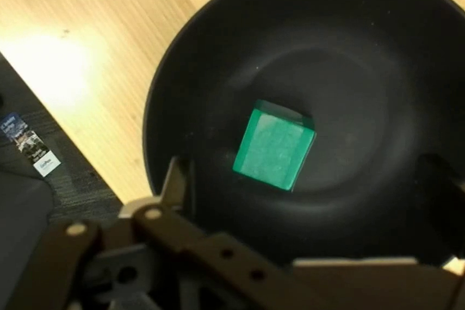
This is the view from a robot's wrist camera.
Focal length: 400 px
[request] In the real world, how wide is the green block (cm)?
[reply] A grasp on the green block requires a jaw opening of about 3.8 cm.
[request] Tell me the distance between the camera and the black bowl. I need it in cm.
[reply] Seen from the camera, the black bowl lies at a depth of 23.4 cm.
